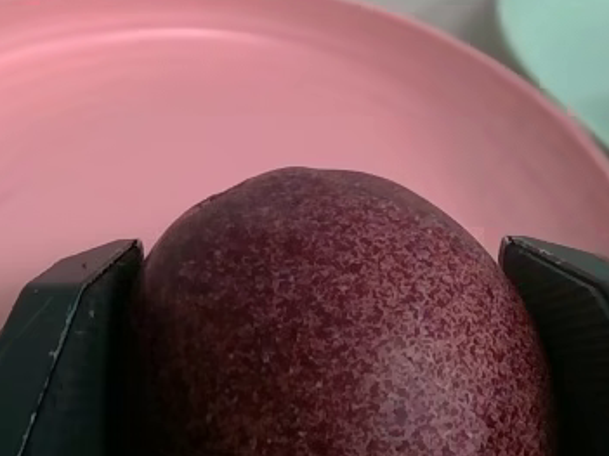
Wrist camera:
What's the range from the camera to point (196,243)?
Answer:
I'd say 0.084 meters.
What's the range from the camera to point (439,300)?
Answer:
I'd say 0.078 meters.
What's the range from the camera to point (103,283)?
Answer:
I'd say 0.083 meters.
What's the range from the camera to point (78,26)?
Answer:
I'd say 0.220 meters.
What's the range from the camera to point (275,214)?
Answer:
I'd say 0.084 meters.
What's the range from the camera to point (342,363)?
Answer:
I'd say 0.072 meters.
